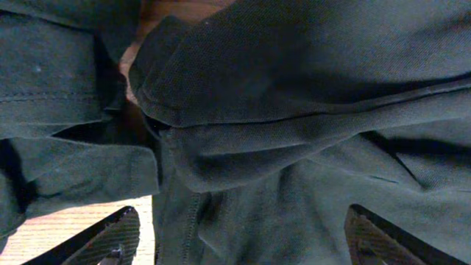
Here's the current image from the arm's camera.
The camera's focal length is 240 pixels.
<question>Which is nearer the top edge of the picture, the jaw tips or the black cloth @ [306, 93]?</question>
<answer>The black cloth @ [306, 93] is nearer the top of the picture than the jaw tips.</answer>
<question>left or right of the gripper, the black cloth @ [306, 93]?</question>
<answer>Going by the photo, right.</answer>
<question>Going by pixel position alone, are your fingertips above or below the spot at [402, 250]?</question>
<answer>In the shot, the fingertips are above the spot at [402, 250].</answer>
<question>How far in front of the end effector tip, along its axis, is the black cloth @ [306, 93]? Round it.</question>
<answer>5 cm forward.</answer>
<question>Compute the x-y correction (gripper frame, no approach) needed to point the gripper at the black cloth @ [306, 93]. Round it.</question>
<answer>Move 4 cm right and 4 cm up.</answer>
